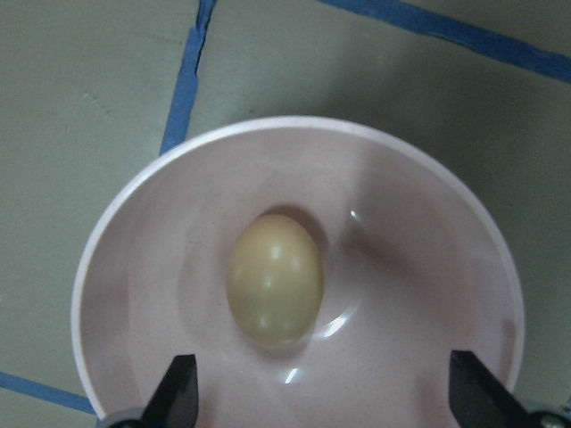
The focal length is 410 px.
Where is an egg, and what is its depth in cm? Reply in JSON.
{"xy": [275, 281], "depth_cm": 16.8}
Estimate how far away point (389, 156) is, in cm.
13.0
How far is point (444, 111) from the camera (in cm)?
18.6
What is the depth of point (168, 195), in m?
0.143
